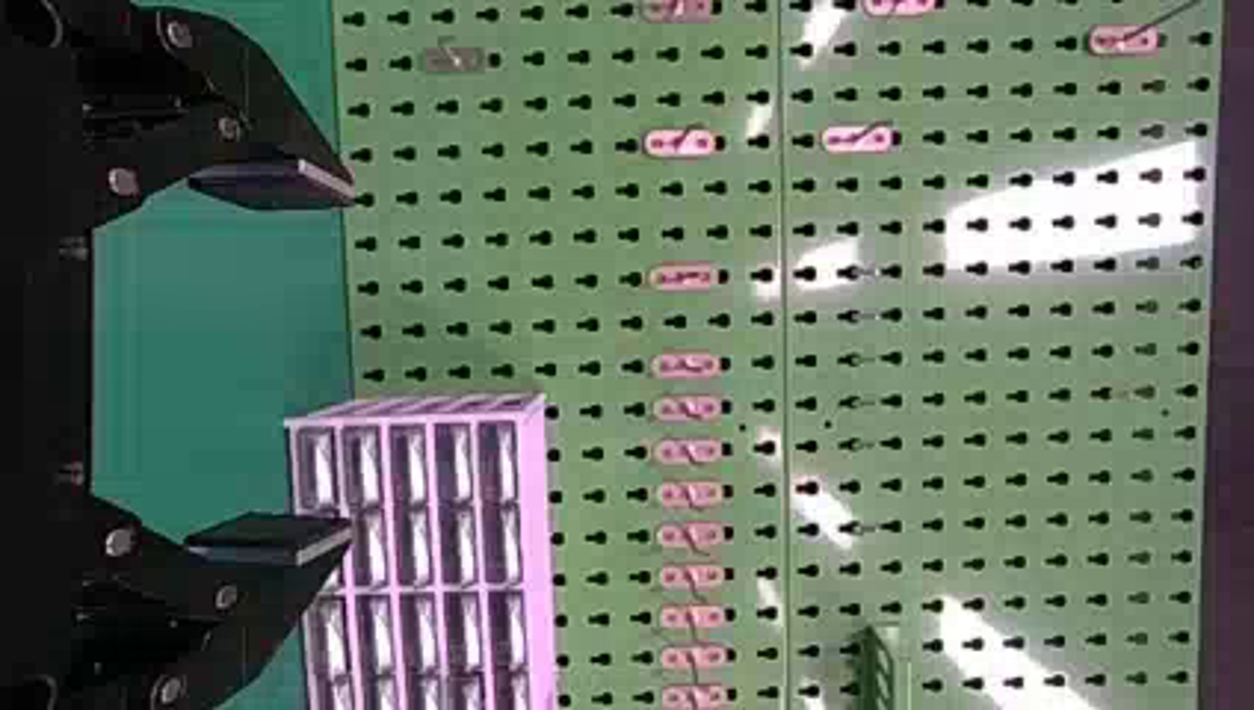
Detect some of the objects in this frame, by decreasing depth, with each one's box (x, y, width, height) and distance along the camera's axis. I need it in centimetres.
- pink pegboard hook: [662, 645, 69, 27]; 75.9 cm
- pink pegboard hook: [660, 606, 68, 24]; 75.6 cm
- pink pegboard hook: [660, 565, 68, 27]; 75.2 cm
- pink pegboard hook: [657, 524, 71, 29]; 74.9 cm
- pink pegboard hook: [657, 482, 68, 27]; 74.5 cm
- pink pegboard hook: [654, 438, 71, 26]; 74.2 cm
- pink pegboard hook: [654, 396, 68, 27]; 73.9 cm
- pink pegboard hook: [654, 352, 68, 27]; 73.5 cm
- green pegboard: [334, 0, 887, 710]; 73.3 cm
- pink pegboard hook: [651, 263, 68, 27]; 72.8 cm
- pink pegboard hook: [822, 121, 74, 33]; 71.8 cm
- pink pegboard hook: [645, 127, 74, 33]; 71.5 cm
- pink pegboard hook: [1088, 27, 74, 29]; 71.1 cm

